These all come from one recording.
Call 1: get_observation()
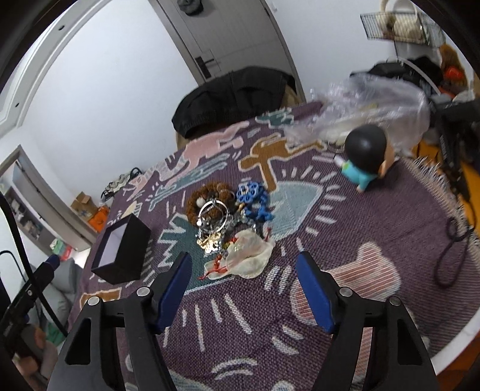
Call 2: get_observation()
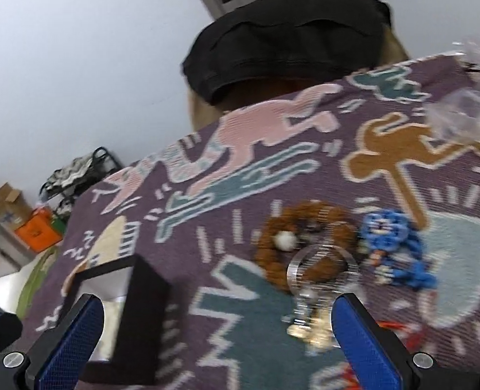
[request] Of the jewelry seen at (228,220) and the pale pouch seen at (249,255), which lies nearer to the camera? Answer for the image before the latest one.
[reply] pale pouch
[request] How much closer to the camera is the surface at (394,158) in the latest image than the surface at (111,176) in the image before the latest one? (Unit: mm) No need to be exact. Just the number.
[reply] 1494
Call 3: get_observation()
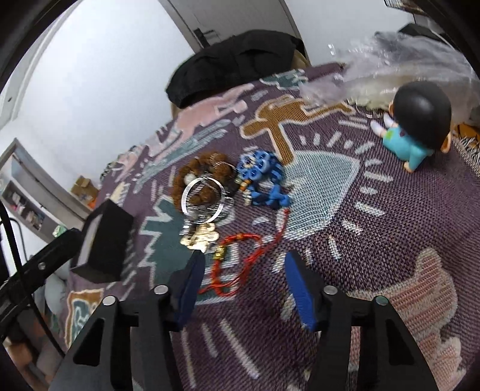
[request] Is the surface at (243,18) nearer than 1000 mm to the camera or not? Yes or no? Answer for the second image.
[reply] yes
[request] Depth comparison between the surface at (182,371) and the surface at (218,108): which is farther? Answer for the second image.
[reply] surface at (218,108)
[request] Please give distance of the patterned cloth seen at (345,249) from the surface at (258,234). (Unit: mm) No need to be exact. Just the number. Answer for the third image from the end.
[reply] 111
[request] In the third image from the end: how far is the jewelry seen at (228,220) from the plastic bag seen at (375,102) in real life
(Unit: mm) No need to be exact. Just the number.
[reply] 319
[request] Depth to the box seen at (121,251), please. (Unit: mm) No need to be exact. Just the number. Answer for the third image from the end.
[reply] 254
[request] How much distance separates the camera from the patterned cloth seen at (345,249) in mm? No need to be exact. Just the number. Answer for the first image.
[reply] 173
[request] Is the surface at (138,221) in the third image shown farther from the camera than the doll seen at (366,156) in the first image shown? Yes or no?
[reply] yes
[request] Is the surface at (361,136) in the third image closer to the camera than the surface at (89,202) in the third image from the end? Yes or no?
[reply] yes
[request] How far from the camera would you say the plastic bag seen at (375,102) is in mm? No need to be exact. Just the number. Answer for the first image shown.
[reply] 214
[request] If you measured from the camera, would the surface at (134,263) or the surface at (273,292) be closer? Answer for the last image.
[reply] surface at (273,292)
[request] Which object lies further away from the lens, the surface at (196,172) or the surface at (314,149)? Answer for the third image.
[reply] surface at (196,172)
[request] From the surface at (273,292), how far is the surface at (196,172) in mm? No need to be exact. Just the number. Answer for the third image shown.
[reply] 180
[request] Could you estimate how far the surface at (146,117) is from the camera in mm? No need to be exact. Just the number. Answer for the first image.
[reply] 1452
